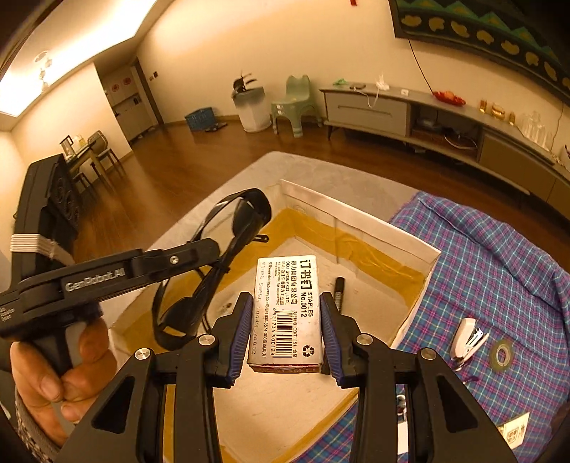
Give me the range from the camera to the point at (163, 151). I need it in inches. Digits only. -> 100.5
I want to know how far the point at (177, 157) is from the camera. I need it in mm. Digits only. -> 2173
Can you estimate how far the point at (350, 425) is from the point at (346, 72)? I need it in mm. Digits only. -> 1931
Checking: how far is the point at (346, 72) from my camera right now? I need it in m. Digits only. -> 1.286
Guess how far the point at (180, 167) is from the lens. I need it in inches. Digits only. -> 76.8
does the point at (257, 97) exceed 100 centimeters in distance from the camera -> Yes
